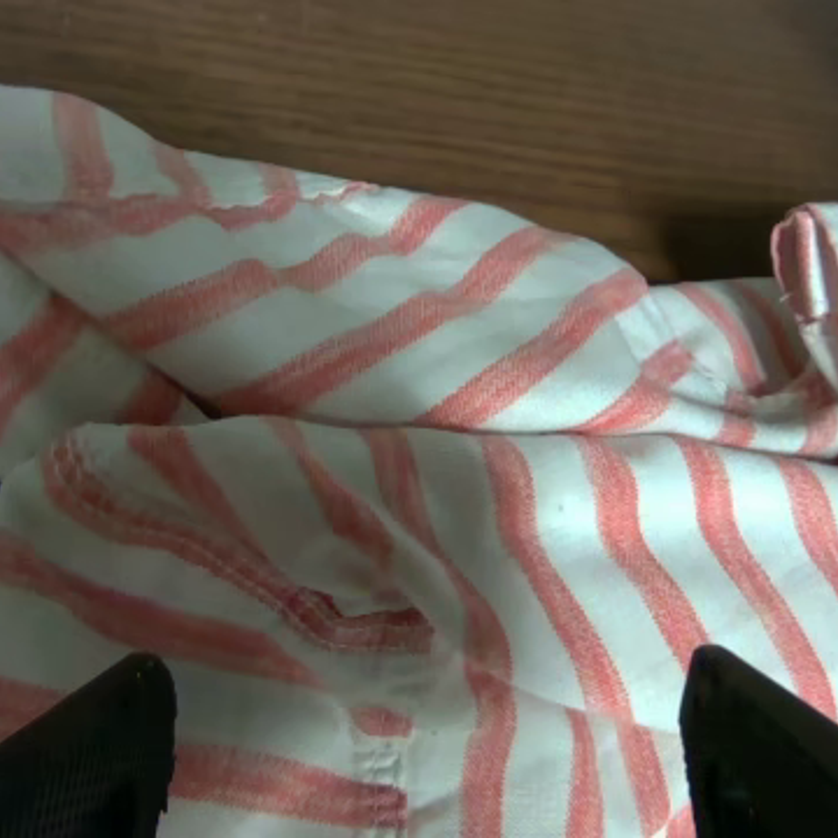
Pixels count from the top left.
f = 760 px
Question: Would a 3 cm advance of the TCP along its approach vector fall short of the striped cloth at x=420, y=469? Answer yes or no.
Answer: yes

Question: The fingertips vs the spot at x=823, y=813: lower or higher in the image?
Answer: higher

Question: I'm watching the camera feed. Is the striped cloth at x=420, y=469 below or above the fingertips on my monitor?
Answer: above

